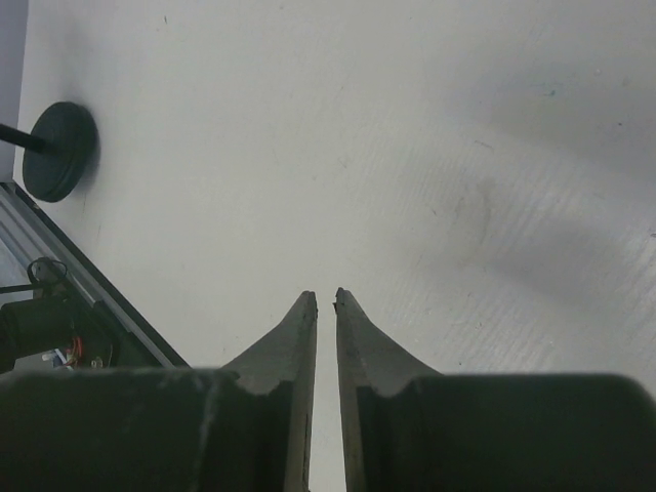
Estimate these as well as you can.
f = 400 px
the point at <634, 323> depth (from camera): 17.8cm
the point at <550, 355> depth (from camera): 19.8cm
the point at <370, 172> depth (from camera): 24.7cm
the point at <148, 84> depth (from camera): 36.8cm
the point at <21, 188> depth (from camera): 57.7cm
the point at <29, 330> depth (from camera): 42.5cm
